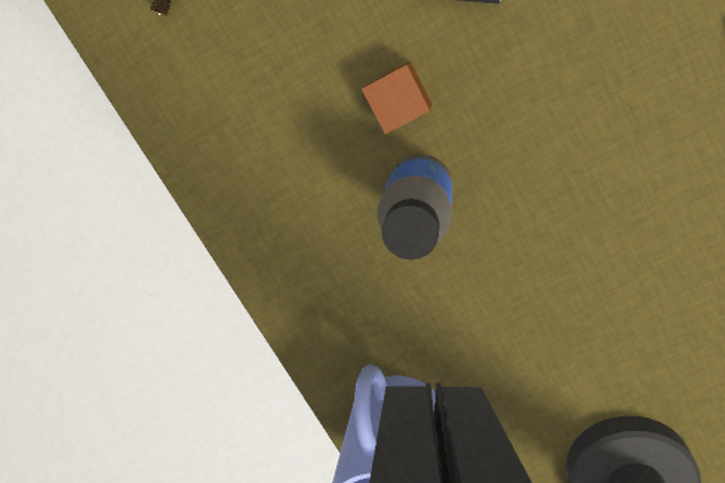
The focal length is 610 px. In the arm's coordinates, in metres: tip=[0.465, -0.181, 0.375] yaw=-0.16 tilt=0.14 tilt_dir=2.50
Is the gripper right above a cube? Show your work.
Cube: pixel (398, 98)
Spot straight below the gripper: (450, 120)
Error right in the picture ≈ -0.032 m
Error up in the picture ≈ 0.017 m
Picture right, in the arm's axes = (cos(yaw), sin(yaw)) = (cos(-0.16), sin(-0.16)) = (0.987, -0.159)
Picture up, in the arm's axes = (-sin(yaw), cos(yaw)) = (0.159, 0.987)
Move = error right × picture right + error up × picture up = -0.032 × (0.987, -0.159) + 0.017 × (0.159, 0.987) = (-0.029, 0.022) m
New position = tip + move = (0.465, -0.181) + (-0.029, 0.022) = (0.436, -0.159) m
Distance to move = √((-0.029)² + 0.022²) = 0.036 m
Lined up (within 0.02 m)? 0.036 ≥ 0.02, so no
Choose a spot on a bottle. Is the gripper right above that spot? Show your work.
Bottle: pixel (415, 206)
Spot straight below the gripper: (450, 120)
Error right in the picture ≈ -0.016 m
Error up in the picture ≈ -0.029 m
Picture right, in the arm's axes = (cos(yaw), sin(yaw)) = (cos(-0.16), sin(-0.16)) = (0.987, -0.159)
Picture up, in the arm's axes = (-sin(yaw), cos(yaw)) = (0.159, 0.987)
Move = error right × picture right + error up × picture up = -0.016 × (0.987, -0.159) + (-0.029) × (0.159, 0.987) = (-0.020, -0.026) m
New position = tip + move = (0.465, -0.181) + (-0.020, -0.026) = (0.445, -0.207) m
Distance to move = √((-0.020)² + (-0.026)²) = 0.033 m
Lined up (within 0.02 m)? 0.033 ≥ 0.02, so no
